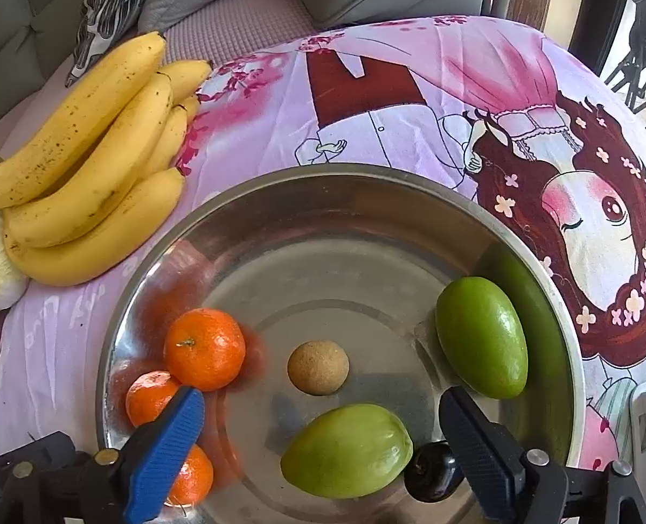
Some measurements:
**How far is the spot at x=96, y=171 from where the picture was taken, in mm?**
about 174 mm

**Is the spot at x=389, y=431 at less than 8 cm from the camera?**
nope

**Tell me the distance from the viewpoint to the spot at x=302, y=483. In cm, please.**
about 11.5 cm

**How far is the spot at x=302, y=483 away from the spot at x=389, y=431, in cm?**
about 4.4 cm

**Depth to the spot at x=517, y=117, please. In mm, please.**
about 199 mm

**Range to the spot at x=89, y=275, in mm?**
about 208 mm

